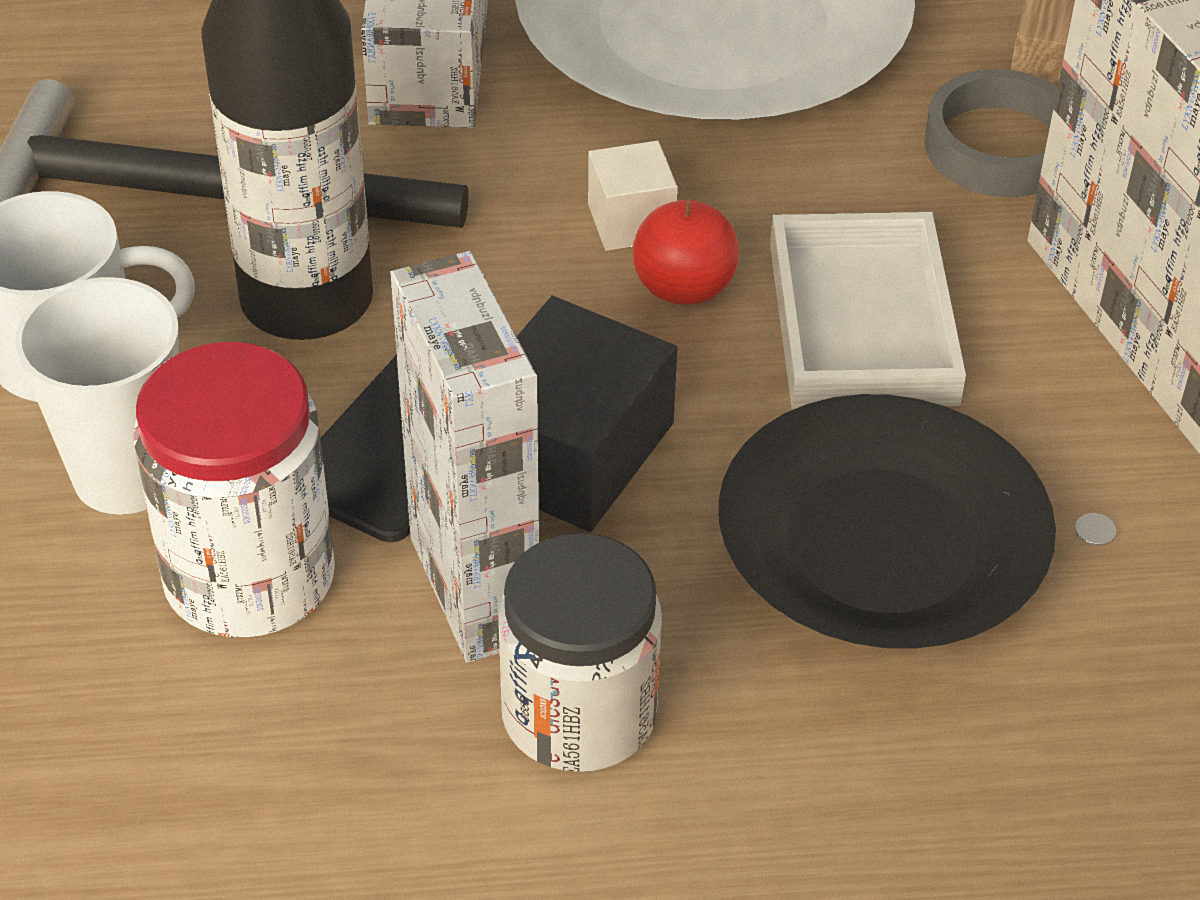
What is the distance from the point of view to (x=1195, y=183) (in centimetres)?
116.6

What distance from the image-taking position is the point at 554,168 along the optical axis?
1.39 metres

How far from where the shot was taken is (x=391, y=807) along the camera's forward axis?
108.0cm

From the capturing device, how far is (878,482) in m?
1.22

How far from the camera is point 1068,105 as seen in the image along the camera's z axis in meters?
1.26

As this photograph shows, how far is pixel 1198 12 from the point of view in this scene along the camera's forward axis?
3.824ft

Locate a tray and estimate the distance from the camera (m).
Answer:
(865,307), 1.308 m

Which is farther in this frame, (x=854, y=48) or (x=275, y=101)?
(x=854, y=48)

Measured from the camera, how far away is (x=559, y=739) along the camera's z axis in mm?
1071

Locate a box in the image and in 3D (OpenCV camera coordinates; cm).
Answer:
(594, 406), at (-0.3, -2.2, 117.4)

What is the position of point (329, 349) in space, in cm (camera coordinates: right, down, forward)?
(-15.1, -5.6, 128.5)

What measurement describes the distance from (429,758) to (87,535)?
22.9cm

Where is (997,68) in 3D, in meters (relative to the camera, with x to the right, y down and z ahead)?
(0.252, -0.242, 1.462)

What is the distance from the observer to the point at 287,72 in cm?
115.3

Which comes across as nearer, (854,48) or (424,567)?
(424,567)

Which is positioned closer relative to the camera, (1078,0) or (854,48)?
(1078,0)

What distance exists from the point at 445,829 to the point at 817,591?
0.23 meters

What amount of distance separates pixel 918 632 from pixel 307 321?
0.39 m

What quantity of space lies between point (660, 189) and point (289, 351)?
23.0cm
